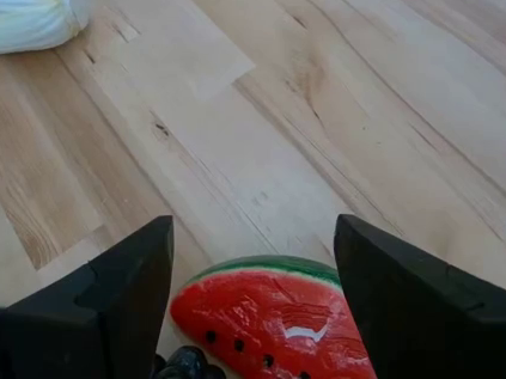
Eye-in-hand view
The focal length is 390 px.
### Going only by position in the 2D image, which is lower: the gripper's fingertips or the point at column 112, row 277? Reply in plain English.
The point at column 112, row 277 is lower in the 2D image.

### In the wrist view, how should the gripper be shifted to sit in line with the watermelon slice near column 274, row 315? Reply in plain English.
Relative to where the gripper currently aims, the watermelon slice near column 274, row 315 lies 1.2 centimetres right and 6.3 centimetres down.

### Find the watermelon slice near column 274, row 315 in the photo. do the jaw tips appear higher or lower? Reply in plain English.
In the photo, the jaw tips appear higher than the watermelon slice near column 274, row 315.

